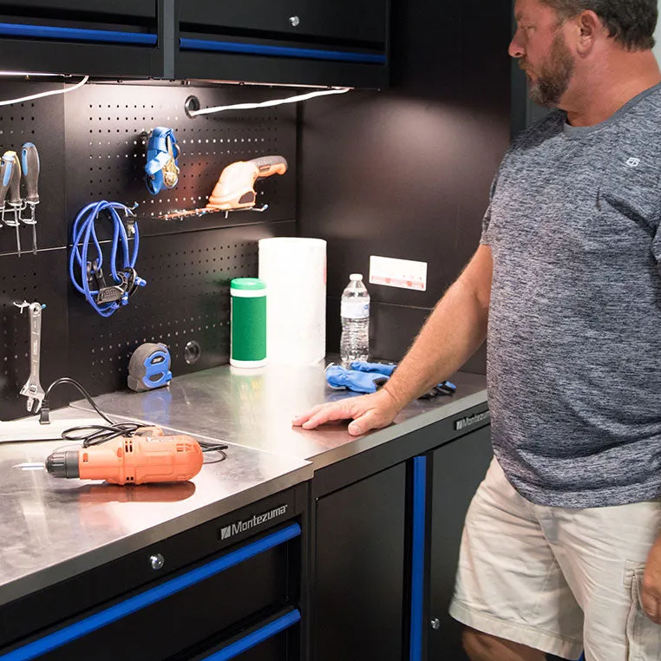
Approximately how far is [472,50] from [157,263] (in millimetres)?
896

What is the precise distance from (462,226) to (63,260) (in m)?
0.96

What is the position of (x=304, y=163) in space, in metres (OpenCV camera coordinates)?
(-0.07, -0.45, 3.03)

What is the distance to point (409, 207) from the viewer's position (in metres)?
2.84

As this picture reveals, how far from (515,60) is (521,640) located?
4.12ft

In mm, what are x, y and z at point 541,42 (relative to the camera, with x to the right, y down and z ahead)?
(392, -533, 2095)

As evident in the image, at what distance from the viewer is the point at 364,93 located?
2.88 m

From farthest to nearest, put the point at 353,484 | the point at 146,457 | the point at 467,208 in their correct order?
the point at 467,208 → the point at 353,484 → the point at 146,457

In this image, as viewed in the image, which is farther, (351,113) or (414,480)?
(351,113)

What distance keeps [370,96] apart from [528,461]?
3.78 ft

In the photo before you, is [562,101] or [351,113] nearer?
[562,101]

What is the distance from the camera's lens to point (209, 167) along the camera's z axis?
278cm

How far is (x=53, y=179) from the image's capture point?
2344 mm

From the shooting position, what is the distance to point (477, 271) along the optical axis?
2.40 metres

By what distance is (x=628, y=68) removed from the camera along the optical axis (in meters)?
2.04

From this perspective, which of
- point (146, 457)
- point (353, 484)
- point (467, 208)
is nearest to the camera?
point (146, 457)

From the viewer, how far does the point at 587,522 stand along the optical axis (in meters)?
2.04

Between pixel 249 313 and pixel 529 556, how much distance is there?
3.12 ft

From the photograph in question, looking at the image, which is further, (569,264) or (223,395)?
(223,395)

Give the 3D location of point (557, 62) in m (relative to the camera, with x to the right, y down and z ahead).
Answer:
(0.41, -0.49, 2.07)

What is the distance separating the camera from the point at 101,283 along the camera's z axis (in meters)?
2.48

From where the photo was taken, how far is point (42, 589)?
1.60 meters

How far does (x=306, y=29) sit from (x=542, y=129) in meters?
0.60
